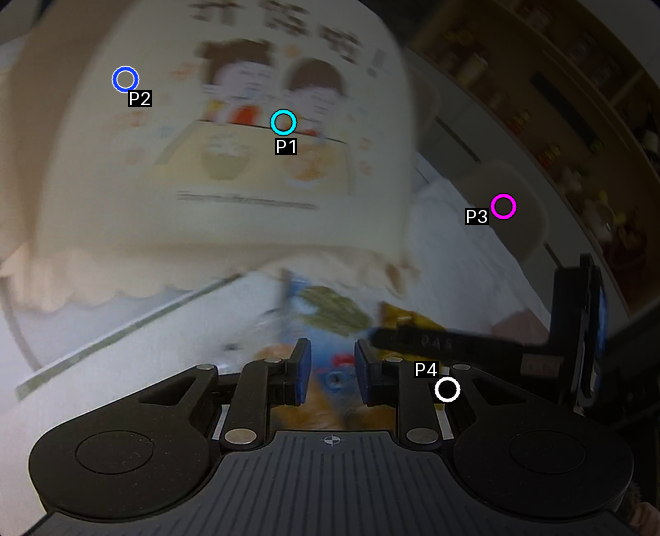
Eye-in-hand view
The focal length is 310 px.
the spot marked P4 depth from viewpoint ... 8.7cm
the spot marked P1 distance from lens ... 21.6cm
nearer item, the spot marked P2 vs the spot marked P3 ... the spot marked P2
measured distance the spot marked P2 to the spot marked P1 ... 12.6cm
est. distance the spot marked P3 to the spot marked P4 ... 106.2cm
